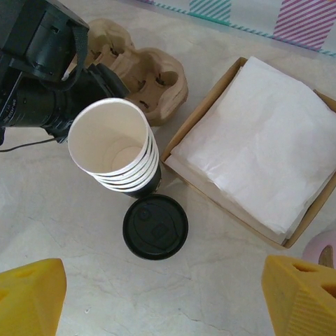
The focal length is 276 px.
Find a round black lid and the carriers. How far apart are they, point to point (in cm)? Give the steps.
Round black lid: at (155, 226), depth: about 36.0 cm
Carriers: at (144, 66), depth: about 45.2 cm
Offset in the image plane: about 24.4 cm
Depth offset = 45.2 - 36.0 = 9.2 cm
Distance = sqrt(offset in the image plane^2 + depth offset^2) = sqrt(24.4^2 + 9.2^2) = 26.1 cm
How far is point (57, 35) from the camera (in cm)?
23.0
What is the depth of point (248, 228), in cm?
40.2
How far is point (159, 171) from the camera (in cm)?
39.8
